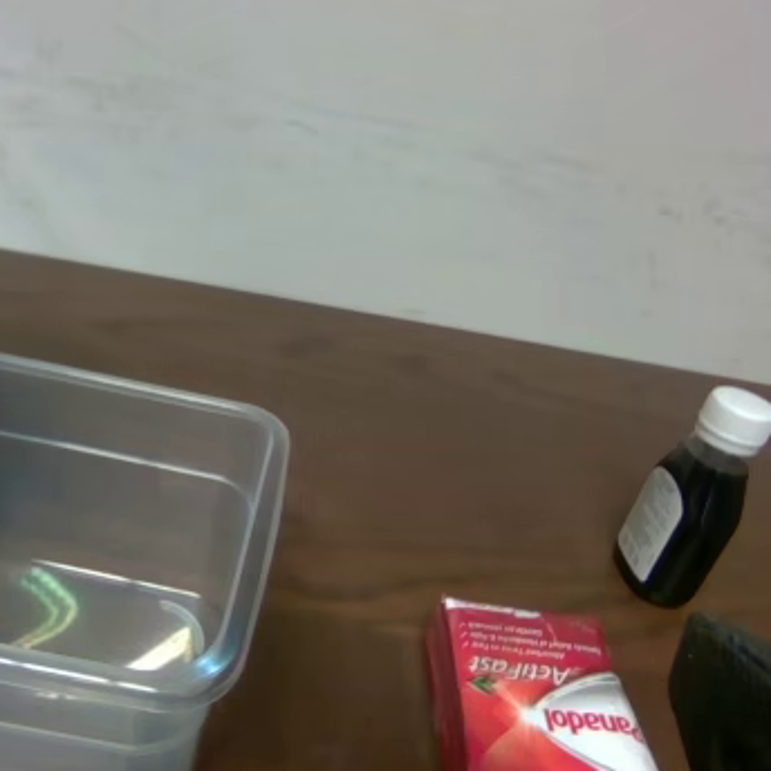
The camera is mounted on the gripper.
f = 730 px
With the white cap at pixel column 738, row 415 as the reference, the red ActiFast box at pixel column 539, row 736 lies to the left in the picture.
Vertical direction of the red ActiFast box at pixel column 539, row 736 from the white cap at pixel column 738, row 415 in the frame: down
